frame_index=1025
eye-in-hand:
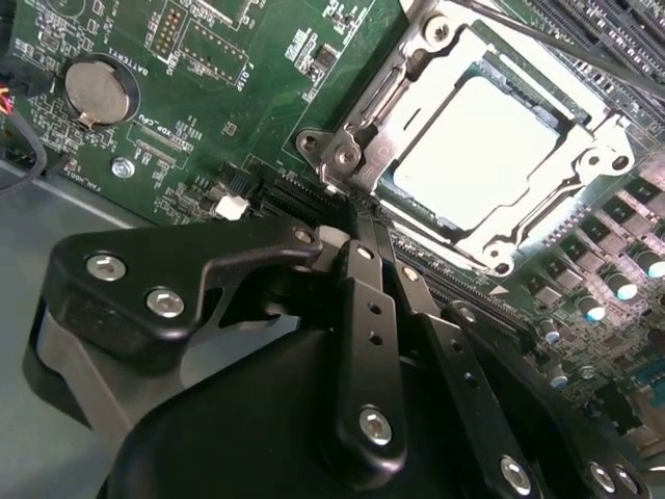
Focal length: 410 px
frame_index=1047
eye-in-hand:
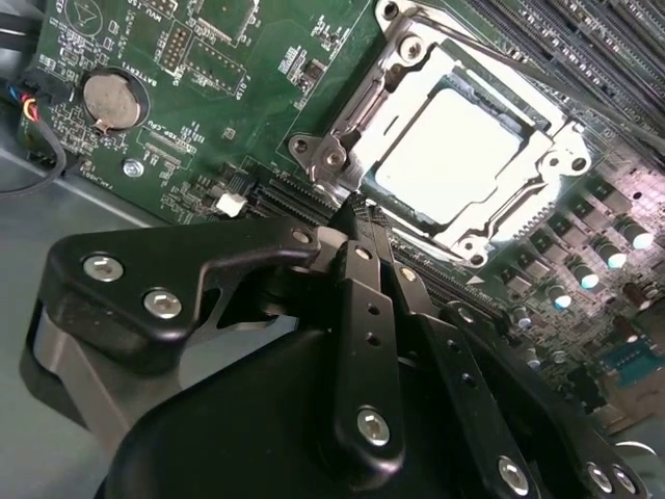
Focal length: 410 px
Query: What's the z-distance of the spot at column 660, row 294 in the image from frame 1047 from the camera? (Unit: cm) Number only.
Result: 19.5
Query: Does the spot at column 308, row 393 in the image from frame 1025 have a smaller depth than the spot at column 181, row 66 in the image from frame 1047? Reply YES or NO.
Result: YES
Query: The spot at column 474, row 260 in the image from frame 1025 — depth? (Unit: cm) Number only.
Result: 16.6
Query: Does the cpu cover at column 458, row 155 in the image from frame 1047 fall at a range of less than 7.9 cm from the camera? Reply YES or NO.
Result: NO
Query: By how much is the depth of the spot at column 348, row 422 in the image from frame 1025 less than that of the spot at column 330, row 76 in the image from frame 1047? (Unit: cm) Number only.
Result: 8.5
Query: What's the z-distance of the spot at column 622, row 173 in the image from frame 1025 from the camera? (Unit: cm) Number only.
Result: 14.4
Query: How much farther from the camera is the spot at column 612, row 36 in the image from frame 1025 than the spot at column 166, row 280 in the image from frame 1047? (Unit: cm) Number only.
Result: 4.7
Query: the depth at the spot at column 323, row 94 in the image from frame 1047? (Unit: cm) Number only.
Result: 15.0
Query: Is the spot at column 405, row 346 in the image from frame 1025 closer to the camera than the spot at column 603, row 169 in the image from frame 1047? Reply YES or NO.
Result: YES
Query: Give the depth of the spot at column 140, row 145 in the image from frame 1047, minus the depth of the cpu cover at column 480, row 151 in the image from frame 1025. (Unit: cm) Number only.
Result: 2.7
